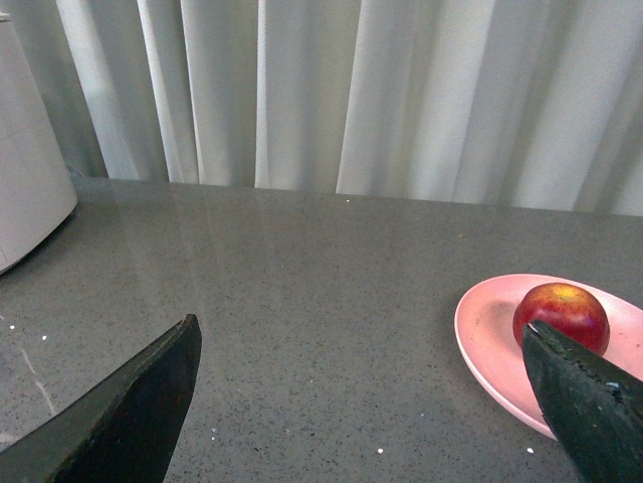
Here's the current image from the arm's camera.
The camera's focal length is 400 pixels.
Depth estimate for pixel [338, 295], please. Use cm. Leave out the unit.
49.0

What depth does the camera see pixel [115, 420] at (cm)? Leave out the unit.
6.6

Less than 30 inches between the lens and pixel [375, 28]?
yes

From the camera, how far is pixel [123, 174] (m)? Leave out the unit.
0.799

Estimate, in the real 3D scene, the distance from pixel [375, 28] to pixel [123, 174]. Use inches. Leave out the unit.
21.7

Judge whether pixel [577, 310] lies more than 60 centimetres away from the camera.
no

